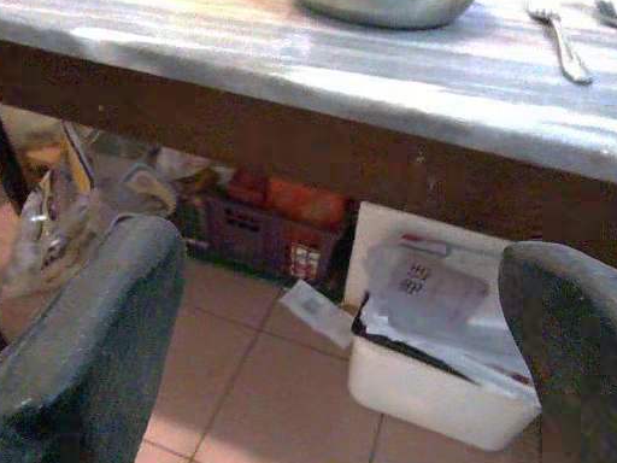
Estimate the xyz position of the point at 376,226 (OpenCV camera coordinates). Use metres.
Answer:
(0.123, -0.010, 0.889)

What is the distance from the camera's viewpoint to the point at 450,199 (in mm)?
303

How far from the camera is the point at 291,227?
3.328 feet

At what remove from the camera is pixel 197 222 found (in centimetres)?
110.4

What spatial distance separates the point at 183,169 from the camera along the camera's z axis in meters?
1.03

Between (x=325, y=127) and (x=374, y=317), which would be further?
(x=374, y=317)

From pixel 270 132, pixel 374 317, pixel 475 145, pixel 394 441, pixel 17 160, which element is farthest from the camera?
pixel 17 160

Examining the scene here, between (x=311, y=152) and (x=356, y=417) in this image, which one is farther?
(x=356, y=417)

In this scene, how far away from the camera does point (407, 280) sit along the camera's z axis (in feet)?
2.58

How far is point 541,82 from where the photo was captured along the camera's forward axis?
29.6 centimetres

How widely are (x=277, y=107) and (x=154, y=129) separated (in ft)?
0.38

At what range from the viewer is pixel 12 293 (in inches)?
41.35

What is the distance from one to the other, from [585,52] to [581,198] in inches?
5.52

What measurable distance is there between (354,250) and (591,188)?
0.69 m

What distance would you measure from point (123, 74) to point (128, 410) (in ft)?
0.96

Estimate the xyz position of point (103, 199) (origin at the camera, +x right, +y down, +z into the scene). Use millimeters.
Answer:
(-385, -60, 923)

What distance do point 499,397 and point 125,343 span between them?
761 mm

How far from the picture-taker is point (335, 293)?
1074 millimetres

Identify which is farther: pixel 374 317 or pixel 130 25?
pixel 374 317

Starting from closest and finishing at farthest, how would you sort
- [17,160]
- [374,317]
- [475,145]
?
[475,145] → [374,317] → [17,160]

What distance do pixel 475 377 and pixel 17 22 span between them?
677 mm

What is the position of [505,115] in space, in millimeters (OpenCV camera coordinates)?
(105, -62, 259)

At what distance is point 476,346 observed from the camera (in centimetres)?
70.6
